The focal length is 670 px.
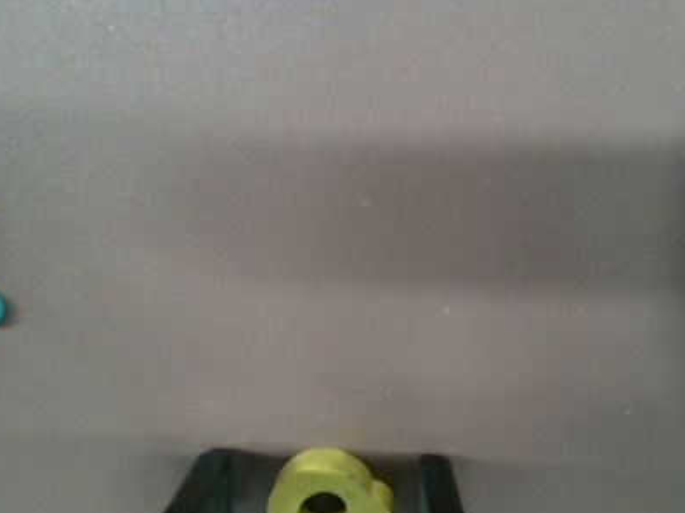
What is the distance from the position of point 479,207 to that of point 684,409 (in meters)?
0.065

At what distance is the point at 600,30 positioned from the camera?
0.411 feet

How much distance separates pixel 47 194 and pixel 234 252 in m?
0.041

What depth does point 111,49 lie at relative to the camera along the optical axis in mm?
134

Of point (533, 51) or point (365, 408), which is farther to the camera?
point (365, 408)

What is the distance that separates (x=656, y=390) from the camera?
143 millimetres

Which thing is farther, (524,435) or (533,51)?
(524,435)

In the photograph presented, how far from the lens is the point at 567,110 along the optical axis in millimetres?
130

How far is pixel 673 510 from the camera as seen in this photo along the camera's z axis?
0.494 ft

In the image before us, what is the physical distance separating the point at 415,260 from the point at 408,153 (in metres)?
0.023

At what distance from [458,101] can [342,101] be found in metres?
0.023

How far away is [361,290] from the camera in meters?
0.143

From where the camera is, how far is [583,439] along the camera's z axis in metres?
0.148

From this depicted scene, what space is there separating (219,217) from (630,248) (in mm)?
85

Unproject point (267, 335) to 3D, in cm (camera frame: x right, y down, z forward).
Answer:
(-1.6, 1.7, 14.8)

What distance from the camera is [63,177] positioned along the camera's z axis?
0.142 meters

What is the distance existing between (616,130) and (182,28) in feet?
0.288

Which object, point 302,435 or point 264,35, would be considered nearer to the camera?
point 264,35

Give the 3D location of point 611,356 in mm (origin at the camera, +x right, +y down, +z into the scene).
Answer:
(58, 21, 142)

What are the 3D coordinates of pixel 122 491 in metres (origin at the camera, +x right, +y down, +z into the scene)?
(-0.052, 0.056, 0.162)

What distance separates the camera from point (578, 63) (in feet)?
0.418
